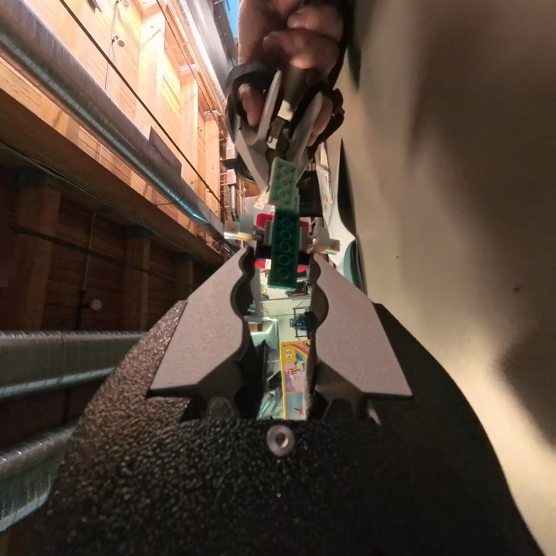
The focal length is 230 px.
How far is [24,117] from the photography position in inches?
72.50

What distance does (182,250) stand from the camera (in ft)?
14.728

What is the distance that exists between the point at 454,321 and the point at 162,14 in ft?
22.384

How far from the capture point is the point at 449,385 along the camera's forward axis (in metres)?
0.064

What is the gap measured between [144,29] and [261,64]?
259.01 inches

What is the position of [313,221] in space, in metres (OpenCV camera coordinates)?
(0.429, -0.682, 2.797)

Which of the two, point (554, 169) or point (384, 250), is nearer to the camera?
point (554, 169)

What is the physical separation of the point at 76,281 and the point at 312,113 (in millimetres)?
3427

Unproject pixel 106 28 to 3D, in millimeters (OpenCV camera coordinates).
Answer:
(-2550, -3711, 3466)

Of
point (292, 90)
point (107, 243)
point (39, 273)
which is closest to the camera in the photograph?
point (292, 90)

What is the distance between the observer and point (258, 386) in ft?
0.306

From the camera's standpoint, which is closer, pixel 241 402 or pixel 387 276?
pixel 241 402

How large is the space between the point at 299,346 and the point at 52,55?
2881 mm

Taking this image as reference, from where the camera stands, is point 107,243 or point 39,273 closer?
point 39,273

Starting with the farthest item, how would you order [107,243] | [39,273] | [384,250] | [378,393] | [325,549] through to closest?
[107,243] > [39,273] > [384,250] > [378,393] > [325,549]

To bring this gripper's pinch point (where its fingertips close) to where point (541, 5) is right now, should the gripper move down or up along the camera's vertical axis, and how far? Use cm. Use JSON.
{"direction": "up", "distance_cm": 3.9}

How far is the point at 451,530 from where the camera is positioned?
0.039m

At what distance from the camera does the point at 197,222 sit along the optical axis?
4314mm

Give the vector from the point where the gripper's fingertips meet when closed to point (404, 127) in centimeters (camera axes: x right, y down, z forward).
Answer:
(6.0, -5.6, -4.2)

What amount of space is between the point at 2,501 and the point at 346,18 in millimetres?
2572

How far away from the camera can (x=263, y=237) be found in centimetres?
13.9

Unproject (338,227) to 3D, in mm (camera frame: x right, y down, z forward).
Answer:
(73, -60, 279)

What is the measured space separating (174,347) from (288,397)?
491 millimetres

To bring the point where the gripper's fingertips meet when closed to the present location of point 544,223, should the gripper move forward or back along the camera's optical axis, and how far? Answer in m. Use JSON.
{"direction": "back", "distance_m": 0.102}

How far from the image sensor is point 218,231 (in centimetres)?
481.0

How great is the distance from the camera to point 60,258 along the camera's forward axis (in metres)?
2.518

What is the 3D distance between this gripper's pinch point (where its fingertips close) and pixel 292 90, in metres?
0.146
